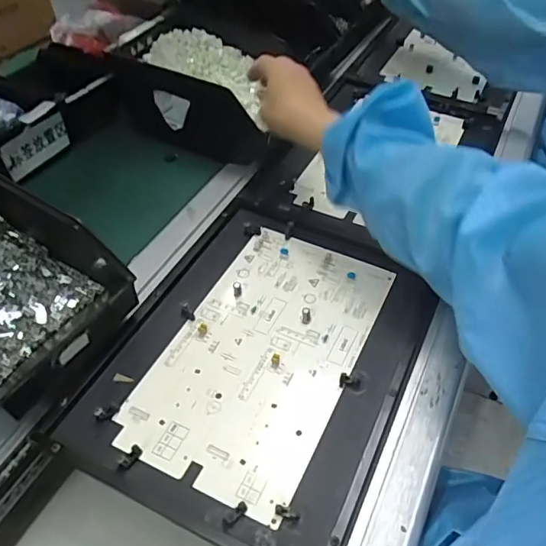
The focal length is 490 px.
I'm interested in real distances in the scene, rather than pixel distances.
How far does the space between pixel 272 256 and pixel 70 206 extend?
26.0cm

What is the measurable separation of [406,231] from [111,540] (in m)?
0.397

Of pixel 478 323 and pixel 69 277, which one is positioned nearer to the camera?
pixel 478 323

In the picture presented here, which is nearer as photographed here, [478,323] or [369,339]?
[478,323]

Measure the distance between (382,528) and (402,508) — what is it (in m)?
0.022

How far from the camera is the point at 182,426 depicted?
1.435 ft

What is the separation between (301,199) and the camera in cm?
62.9

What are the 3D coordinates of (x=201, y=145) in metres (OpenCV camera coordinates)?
(-0.092, -0.166, 0.658)

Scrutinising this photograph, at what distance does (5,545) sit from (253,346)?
0.961 feet

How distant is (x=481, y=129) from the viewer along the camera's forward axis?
706mm

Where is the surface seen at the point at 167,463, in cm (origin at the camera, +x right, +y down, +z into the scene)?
(-8.7, 15.9, 41.7)

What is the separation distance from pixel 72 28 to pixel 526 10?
1.989 feet

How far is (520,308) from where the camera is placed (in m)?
0.327

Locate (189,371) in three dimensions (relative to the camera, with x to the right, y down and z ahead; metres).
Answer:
(-0.077, 0.093, 0.472)

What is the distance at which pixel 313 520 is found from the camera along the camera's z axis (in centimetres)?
38.4

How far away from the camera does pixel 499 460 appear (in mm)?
1099

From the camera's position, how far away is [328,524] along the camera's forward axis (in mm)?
384

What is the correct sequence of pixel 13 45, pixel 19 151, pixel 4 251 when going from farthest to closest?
pixel 13 45 > pixel 19 151 > pixel 4 251

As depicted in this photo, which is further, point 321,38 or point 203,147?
point 321,38

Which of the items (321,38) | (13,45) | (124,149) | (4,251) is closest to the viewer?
(4,251)

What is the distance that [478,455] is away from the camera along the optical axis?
110.5 centimetres

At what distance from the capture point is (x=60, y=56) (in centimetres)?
70.0

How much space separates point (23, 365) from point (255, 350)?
0.205 m
